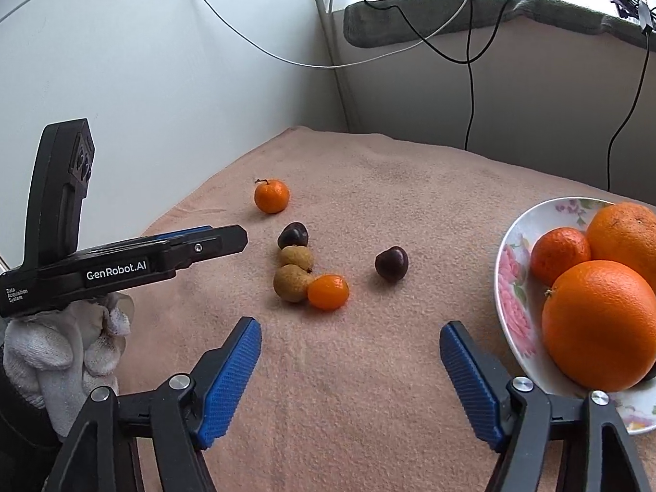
Pushing it away from the image centre, which direction does the mandarin at (560, 255) go: left or right? -> right
If someone blew on the floral plate at (510, 289) from the side facing the middle of the photo, which way would it drift in the image, left or right? -> right
If the mandarin at (560, 255) and the dark cherry at (293, 235) were towed in a line straight toward the camera, would the dark cherry at (293, 235) be in front? -> no
To touch the mandarin at (560, 255), would the camera have to travel farther than the dark cherry at (293, 235) is from it? -> no
Of left or right, which half of the picture lacks the mandarin at (560, 255)? -> left
